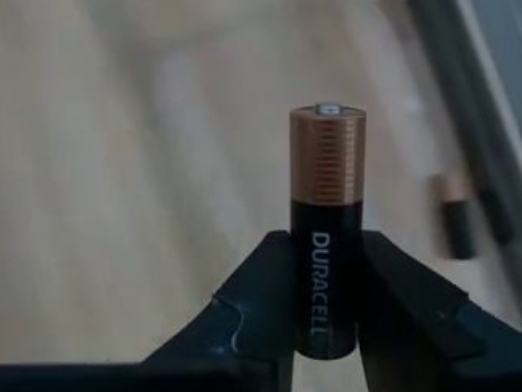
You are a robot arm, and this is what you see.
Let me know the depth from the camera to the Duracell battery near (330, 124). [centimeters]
9.2 centimeters, roughly.
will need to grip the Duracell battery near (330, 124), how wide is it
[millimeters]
Close to 13 millimeters.
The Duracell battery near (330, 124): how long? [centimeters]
Roughly 4.6 centimeters at its longest.
